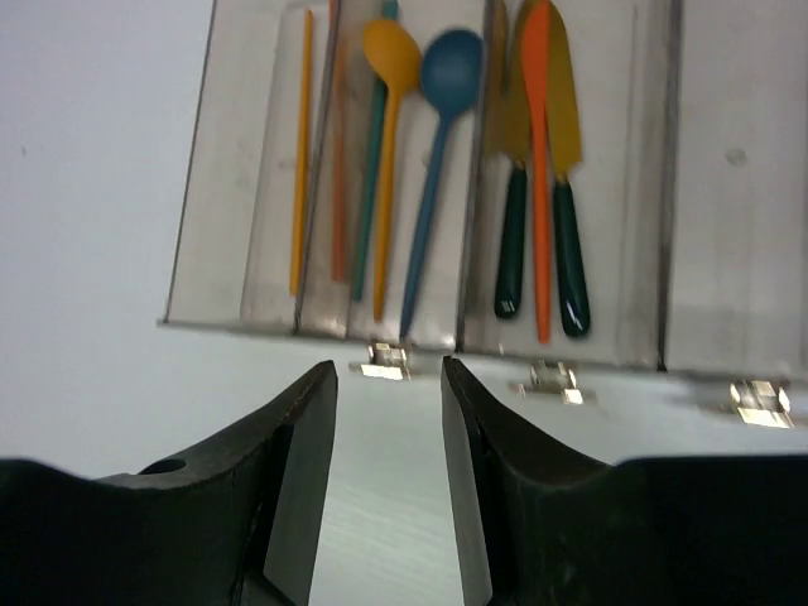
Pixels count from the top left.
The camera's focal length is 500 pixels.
Q1. Bucketing x into two bins where bin 0 is the right half, which does the knife at (562, 107) fall in, column 0 or column 1?
Options: column 1 | column 0
A1. column 0

Q2. Would rotating the camera to the left push the orange spoon at (537, 28) further from the centre of view?
Options: no | yes
A2. yes

Q3. Pushing it away from the image centre, which direction does the knife at (562, 107) go: left or right?
Options: left | right
A3. right

Q4. Pushed sideways the long way to the frame's border, which border does the orange spoon at (537, 28) hit, left or right?
Options: left | right
A4. left

